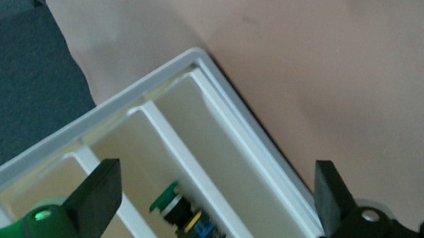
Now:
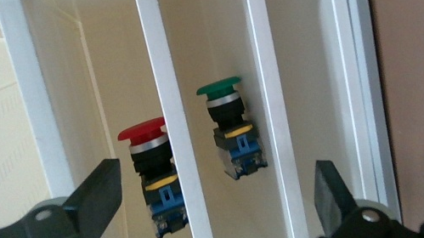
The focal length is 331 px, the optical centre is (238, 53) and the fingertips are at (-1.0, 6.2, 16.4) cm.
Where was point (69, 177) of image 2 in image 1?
out of view
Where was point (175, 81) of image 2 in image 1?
[132, 206]
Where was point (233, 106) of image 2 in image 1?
[181, 205]
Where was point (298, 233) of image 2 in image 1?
out of view
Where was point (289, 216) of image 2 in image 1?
out of view
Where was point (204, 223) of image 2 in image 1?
out of view
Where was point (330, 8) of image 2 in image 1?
[212, 105]
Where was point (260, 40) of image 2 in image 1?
[176, 148]
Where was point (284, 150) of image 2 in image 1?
[228, 214]
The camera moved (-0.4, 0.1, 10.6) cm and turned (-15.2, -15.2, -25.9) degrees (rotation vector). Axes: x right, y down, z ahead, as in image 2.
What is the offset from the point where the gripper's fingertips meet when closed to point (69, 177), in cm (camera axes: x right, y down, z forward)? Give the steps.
Same point in image 1: out of view, so can't triangulate
Estimated depth ≈ 17.2 cm
Right of the camera = (x − centre x) × depth / focal length = (69 − 238) × 17.2 / 331 = -8.8 cm
Down from the camera = (y − centre y) × depth / focal length = (177 − 53) × 17.2 / 331 = 6.4 cm
From the fingertips = (right, down, depth) − fingertips = (-8.8, 6.4, 17.2) − (-1.0, 6.2, 16.4) = (-7.8, 0.2, 0.8) cm
Is that point where the fingertips would close? no
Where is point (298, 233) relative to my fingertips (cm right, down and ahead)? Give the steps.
Same point in image 1: out of view, so can't triangulate
Estimated depth ≈ 22.6 cm
Right of the camera = (x − centre x) × depth / focal length = (298 − 238) × 22.6 / 331 = 4.1 cm
Down from the camera = (y − centre y) × depth / focal length = (233 − 53) × 22.6 / 331 = 12.3 cm
From the fingertips = (right, down, depth) − fingertips = (4.1, 12.3, 22.6) − (-1.0, 6.2, 16.4) = (5.1, 6.1, 6.2) cm
Is that point where the fingertips would close? no
